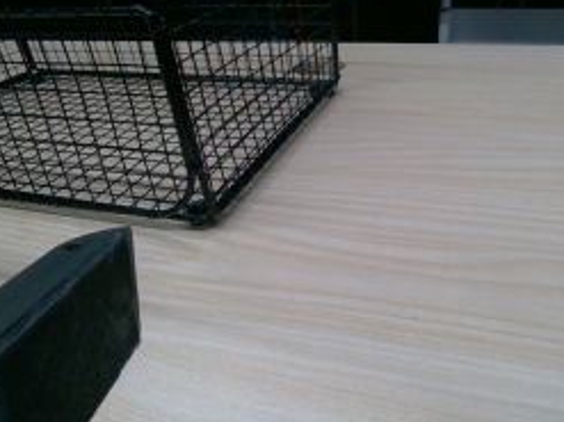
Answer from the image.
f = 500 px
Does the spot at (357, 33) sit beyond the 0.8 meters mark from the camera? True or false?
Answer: True
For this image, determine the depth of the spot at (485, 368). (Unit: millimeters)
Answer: 164 millimeters
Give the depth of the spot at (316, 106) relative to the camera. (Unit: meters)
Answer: 0.353 meters
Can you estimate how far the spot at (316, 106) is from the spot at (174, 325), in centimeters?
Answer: 20.5 centimeters
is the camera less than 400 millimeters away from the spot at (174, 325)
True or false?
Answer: True
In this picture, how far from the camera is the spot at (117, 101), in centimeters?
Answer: 43.0 centimeters
